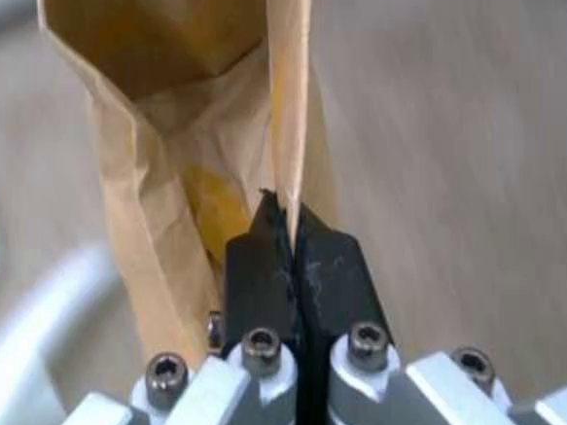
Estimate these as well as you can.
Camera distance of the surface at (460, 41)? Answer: 65.8 centimetres.
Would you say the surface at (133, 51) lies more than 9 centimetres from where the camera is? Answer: yes
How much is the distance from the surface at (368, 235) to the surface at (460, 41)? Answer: My estimate is 28.9 centimetres.
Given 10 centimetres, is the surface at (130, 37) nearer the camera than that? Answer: no
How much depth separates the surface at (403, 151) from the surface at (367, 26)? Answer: Something like 18.2 centimetres.
